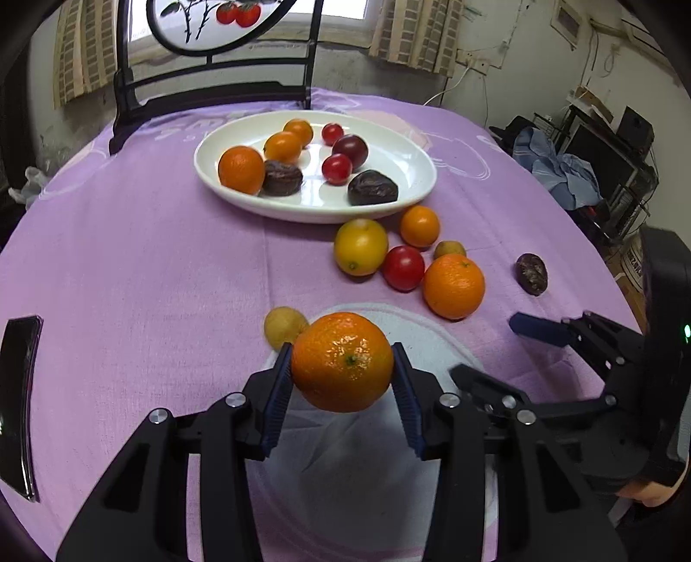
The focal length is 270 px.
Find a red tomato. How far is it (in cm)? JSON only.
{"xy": [404, 268], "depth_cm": 17.8}
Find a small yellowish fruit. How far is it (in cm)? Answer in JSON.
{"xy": [283, 327], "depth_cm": 13.6}
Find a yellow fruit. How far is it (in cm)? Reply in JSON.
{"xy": [361, 247], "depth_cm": 16.8}
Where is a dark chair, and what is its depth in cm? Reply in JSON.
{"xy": [207, 91], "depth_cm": 32.6}
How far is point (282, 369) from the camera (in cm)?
9.9
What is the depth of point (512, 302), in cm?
20.2
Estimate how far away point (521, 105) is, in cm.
91.7
